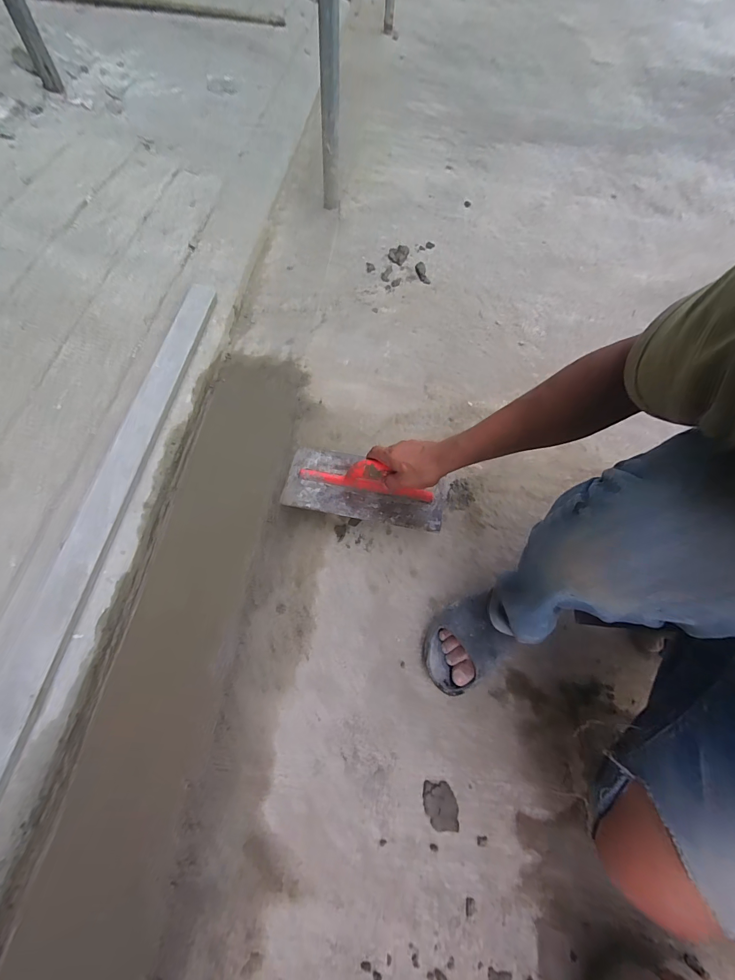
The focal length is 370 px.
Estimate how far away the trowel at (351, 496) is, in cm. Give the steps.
Edges: (288, 474), (444, 505)
Physical size ≈ 26.6 cm
Size in pixels = √((444 - 288)² + (505 - 474)²) = 159 px
Distance = focal length · physical size / size in pixels = 370 · 26.6 / 159 = 61.9 cm
